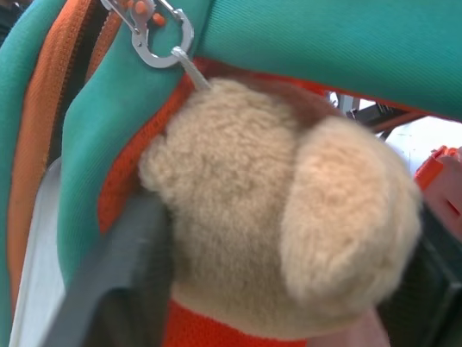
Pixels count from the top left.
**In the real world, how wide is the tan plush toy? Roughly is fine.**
about 60 millimeters

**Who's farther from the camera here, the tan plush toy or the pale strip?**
the pale strip

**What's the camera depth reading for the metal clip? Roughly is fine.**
about 83 millimeters

